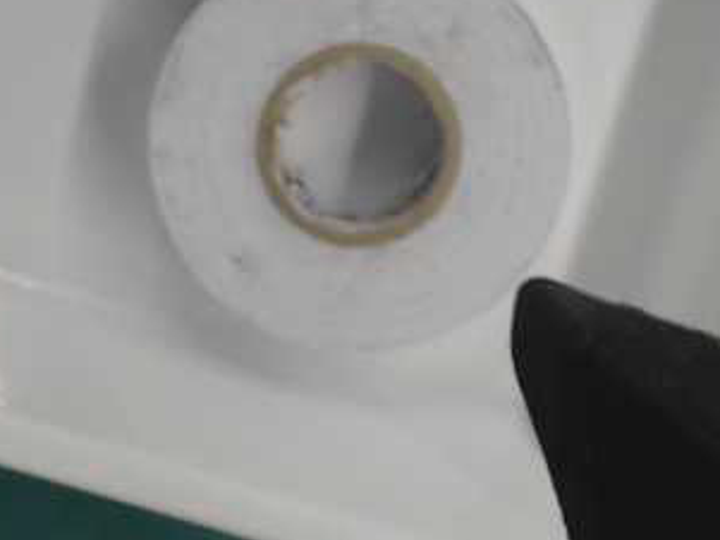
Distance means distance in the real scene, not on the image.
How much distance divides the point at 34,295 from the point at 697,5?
0.140 m

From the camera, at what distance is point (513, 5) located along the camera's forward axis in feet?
0.949

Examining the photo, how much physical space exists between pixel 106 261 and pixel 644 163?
0.107 meters

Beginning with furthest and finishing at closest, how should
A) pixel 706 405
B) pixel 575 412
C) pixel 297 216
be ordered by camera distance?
pixel 297 216 → pixel 575 412 → pixel 706 405

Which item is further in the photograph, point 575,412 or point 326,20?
point 326,20

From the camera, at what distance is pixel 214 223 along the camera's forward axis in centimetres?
28.6

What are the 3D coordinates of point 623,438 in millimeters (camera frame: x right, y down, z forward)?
(23, 15, 134)

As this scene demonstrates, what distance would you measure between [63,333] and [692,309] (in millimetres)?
122

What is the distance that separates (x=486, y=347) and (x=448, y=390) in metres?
0.011

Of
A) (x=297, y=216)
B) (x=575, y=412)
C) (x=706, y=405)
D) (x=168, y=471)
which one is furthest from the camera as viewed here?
(x=297, y=216)

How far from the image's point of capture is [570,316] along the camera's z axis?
150 mm

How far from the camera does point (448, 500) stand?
28.8cm

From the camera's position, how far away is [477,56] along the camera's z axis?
0.946 feet

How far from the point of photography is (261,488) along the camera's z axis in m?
0.266

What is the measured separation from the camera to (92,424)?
273mm

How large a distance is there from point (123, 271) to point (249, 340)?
2.9 centimetres

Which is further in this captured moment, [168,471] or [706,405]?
[168,471]

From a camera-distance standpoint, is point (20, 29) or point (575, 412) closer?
point (575, 412)

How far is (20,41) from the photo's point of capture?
292mm

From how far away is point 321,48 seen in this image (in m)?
0.289

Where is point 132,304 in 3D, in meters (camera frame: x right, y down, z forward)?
(-0.045, 0.007, 0.300)

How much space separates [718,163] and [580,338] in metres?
0.159

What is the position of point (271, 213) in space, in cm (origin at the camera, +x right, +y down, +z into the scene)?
(-1.7, -1.1, 28.6)
